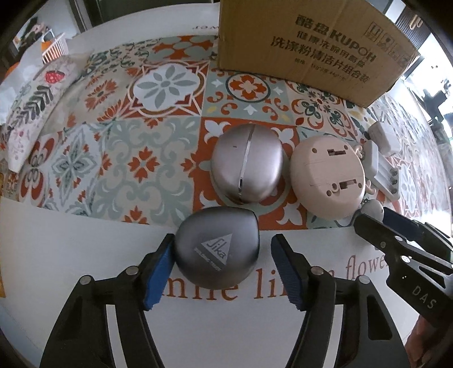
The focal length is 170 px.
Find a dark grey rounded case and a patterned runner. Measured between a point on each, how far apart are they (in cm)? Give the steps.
Dark grey rounded case: pixel (217, 250), depth ~ 9.6 cm
Patterned runner: pixel (158, 141), depth ~ 14.1 cm
Difference in the image plane ~ 9.4 cm
Depth difference = 14.1 - 9.6 = 4.5 cm
Total distance = sqrt(difference in the image plane**2 + depth difference**2) = sqrt(9.4**2 + 4.5**2) = 10.4 cm
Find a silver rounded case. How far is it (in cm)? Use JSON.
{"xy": [246, 163], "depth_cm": 11.1}
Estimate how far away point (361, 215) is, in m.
0.111
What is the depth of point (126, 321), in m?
0.044
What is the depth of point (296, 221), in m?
0.132
